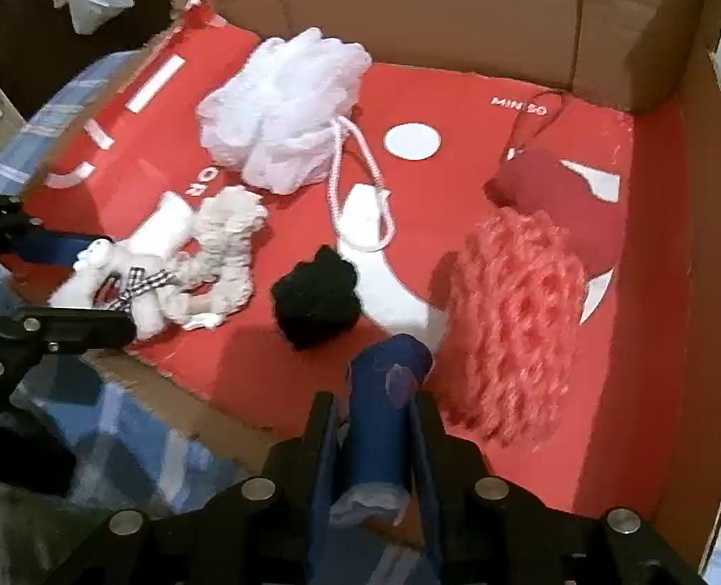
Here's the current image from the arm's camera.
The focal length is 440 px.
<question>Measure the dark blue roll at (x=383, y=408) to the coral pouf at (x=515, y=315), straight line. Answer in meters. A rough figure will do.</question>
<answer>Somewhere around 0.05 m.</answer>
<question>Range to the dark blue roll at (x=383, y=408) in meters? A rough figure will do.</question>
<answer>The camera is 0.11 m from the dark blue roll at (x=383, y=408).</answer>
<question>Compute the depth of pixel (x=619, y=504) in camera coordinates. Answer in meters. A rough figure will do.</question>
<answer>Around 0.12 m.</answer>
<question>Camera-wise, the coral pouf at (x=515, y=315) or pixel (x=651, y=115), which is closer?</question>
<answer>Pretty sure it's the coral pouf at (x=515, y=315).</answer>
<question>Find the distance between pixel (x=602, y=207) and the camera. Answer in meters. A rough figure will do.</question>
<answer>Looks like 0.16 m.</answer>
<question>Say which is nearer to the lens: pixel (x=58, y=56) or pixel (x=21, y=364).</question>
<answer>Pixel (x=21, y=364), I think.</answer>
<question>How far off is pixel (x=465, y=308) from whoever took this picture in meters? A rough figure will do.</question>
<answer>0.13 m from the camera.</answer>
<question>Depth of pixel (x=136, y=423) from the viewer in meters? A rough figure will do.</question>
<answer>About 0.18 m from the camera.</answer>
